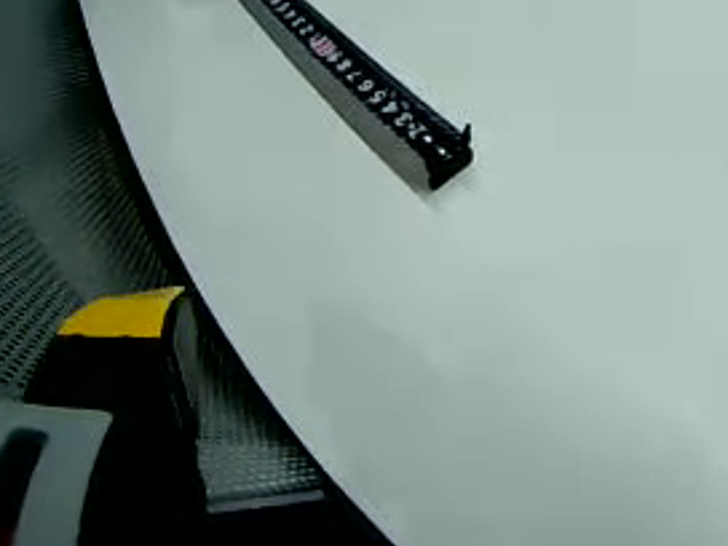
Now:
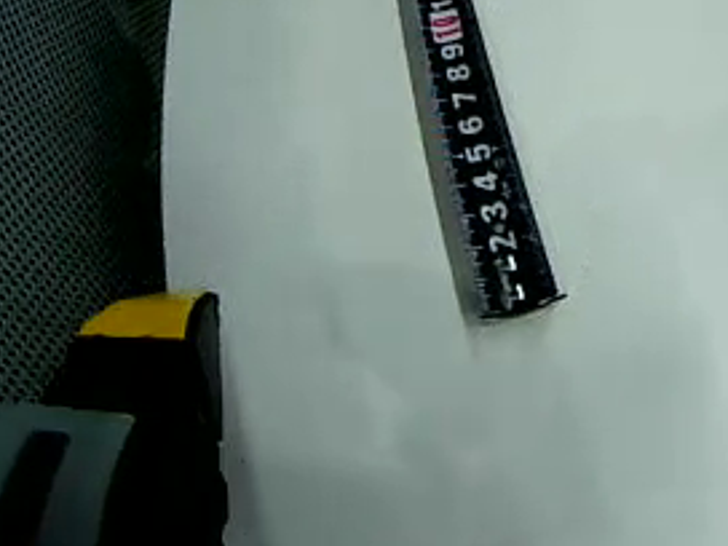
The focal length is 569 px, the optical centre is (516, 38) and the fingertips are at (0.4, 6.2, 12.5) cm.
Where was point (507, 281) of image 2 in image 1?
[433, 152]
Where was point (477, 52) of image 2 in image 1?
[352, 49]
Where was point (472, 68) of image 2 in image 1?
[352, 59]
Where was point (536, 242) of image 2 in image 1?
[438, 119]
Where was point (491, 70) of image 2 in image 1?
[367, 55]
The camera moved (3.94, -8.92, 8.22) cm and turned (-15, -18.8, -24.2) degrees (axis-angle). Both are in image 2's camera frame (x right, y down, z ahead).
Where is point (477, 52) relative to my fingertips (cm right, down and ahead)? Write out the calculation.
Match in image 1: (352, 49)
Lens distortion: small
Without the rotation = (352, 49) rotated by (15, 18.8, 24.2) degrees = (578, -127)
Disparity in y = -127 − 52 = -179 px
Pixels from centre = -127 − 38 = -165 px
Depth = (focal length × move down − pixels from centre × move ahead) ÷ disparity = (569 × (-8.92) − (-165) × 8.22) ÷ (-179) = (-5075.48 − (-1356.3)) ÷ (-179) = -3719.18 ÷ (-179) = 20.8 cm
Right of the camera = (x − centre x) × depth ÷ focal length = (477 − 516) × 20.8 ÷ 569 = -1.4 cm
Down from the camera = (y − centre y) × depth ÷ focal length = (52 − 38) × 20.8 ÷ 569 = 0.5 cm
From the fingertips = (right, down, depth) − fingertips = (-1.4, 0.5, 20.8) − (0.4, 6.2, 12.5) = (-1.8, -5.7, 8.3) cm
Between the fingers? no
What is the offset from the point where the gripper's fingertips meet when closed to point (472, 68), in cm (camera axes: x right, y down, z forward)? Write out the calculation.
Match in image 1: (352, 59)
Lens distortion: small
Without the rotation = (352, 59) rotated by (15, 18.8, 24.2) degrees = (574, -118)
Disparity in y = -118 − 68 = -186 px
Pixels from centre = -118 − 38 = -156 px
Depth = (focal length × move down − pixels from centre × move ahead) ÷ disparity = (569 × (-8.92) − (-156) × 8.22) ÷ (-186) = (-5075.48 − (-1282.32)) ÷ (-186) = -3793.16 ÷ (-186) = 20.4 cm
Right of the camera = (x − centre x) × depth ÷ focal length = (472 − 516) × 20.4 ÷ 569 = -1.6 cm
Down from the camera = (y − centre y) × depth ÷ focal length = (68 − 38) × 20.4 ÷ 569 = 1.1 cm
From the fingertips = (right, down, depth) − fingertips = (-1.6, 1.1, 20.4) − (0.4, 6.2, 12.5) = (-2.0, -5.1, 7.9) cm
Between the fingers? no
